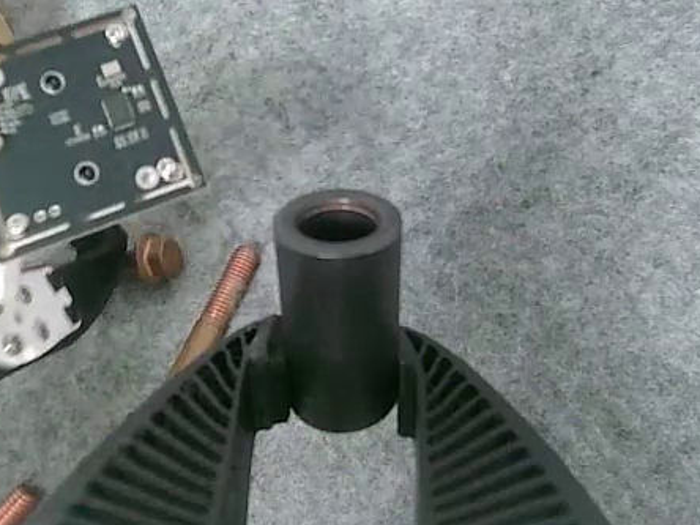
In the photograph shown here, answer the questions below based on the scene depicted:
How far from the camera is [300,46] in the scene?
0.916ft

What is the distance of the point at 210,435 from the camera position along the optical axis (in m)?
0.104

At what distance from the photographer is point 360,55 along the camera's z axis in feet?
0.890

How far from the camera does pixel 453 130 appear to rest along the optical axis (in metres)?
0.252

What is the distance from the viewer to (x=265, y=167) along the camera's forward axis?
0.265 metres

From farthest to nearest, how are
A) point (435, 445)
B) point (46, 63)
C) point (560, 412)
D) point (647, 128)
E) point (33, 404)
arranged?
point (33, 404)
point (647, 128)
point (560, 412)
point (46, 63)
point (435, 445)

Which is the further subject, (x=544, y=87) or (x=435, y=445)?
(x=544, y=87)

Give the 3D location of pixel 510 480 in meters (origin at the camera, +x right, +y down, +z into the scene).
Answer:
(0.020, 0.028, 0.093)

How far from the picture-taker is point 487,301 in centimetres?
23.0

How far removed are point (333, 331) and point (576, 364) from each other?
125 millimetres

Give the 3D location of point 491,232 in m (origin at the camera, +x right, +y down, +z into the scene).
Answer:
(0.047, -0.010, 0.237)

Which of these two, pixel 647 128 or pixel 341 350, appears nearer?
pixel 341 350

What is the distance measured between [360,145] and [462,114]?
0.039 metres

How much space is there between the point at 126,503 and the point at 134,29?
9.9cm

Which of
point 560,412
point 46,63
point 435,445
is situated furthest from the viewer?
point 560,412

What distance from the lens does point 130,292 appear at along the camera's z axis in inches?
10.31

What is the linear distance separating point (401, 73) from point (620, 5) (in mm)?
82

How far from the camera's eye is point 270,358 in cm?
12.3

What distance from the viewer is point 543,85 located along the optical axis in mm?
249

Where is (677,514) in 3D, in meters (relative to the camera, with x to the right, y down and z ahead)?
(0.089, 0.068, 0.198)

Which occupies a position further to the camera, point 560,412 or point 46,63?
point 560,412

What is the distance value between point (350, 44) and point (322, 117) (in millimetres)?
33

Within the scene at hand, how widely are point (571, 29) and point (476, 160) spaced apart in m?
0.061
